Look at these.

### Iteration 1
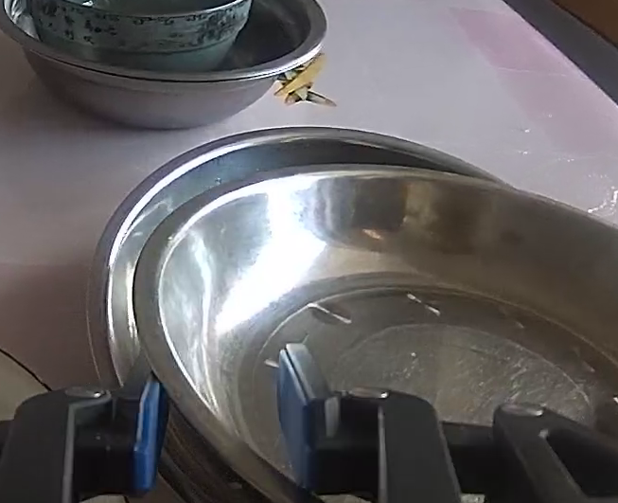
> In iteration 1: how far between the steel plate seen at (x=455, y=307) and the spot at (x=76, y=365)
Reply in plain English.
Around 0.127 meters, point to point.

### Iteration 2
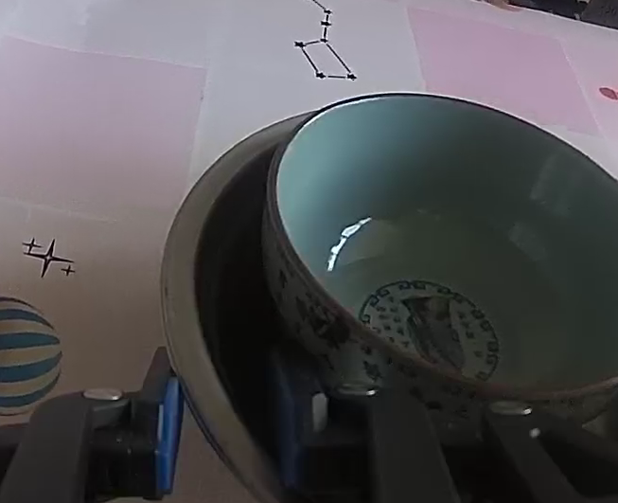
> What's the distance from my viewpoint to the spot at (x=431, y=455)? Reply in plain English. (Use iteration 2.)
Estimated at 0.087 meters.
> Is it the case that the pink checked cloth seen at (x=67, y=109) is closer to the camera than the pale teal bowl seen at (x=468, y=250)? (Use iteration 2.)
No.
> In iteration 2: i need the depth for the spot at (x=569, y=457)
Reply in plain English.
The depth is 0.087 meters.
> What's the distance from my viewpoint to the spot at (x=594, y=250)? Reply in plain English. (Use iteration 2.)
Looks like 0.201 meters.
